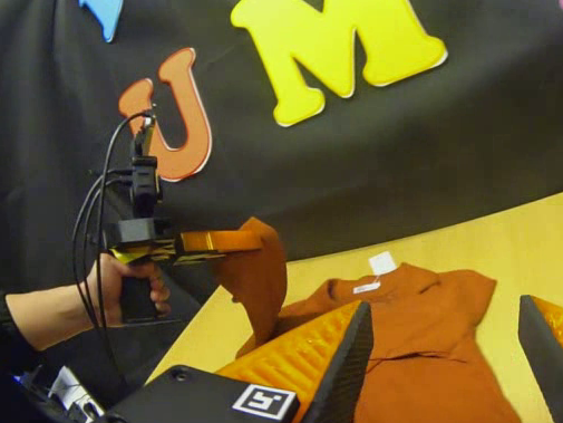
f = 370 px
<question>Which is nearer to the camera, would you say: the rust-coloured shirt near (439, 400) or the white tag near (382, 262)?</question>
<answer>The rust-coloured shirt</answer>
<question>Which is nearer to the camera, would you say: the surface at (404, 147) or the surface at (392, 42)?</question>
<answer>The surface at (392, 42)</answer>
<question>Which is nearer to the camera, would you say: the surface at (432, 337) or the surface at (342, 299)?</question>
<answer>The surface at (432, 337)</answer>
